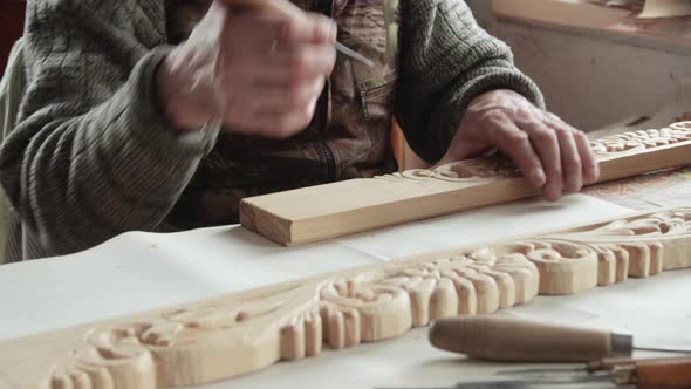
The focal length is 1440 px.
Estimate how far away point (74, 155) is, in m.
1.206
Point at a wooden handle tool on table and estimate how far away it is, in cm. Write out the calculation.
Pixel: (526, 340)
Endpoints: (430, 333), (631, 349)
Size in the image = √((631 - 430)² + (349 - 333)²) = 202 px
Real size ≈ 13.0 cm
Distance = focal length × real size / size in the image = 1440 × 13.0 / 202 = 92.7 cm
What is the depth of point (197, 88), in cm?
109.4
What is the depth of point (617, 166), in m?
1.252
